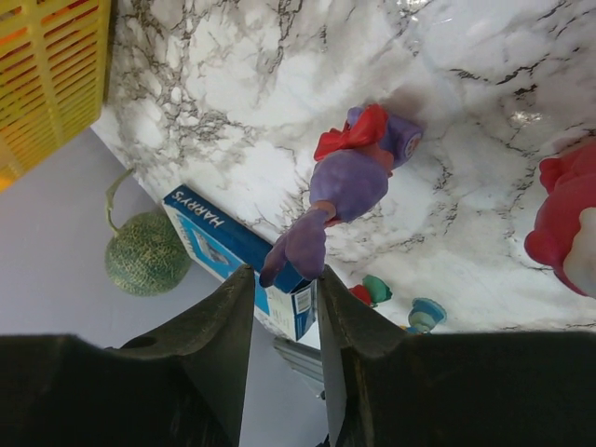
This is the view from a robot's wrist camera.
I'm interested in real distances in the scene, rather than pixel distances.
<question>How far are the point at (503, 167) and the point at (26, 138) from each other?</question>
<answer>14.4 inches</answer>
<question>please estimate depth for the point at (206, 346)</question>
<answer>2.8 inches</answer>
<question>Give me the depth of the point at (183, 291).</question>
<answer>23.9 inches</answer>
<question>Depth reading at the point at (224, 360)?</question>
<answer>3.4 inches</answer>
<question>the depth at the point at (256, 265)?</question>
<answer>13.6 inches</answer>
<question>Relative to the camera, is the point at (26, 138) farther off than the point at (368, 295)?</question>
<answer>yes</answer>
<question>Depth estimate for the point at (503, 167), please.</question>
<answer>5.7 inches</answer>
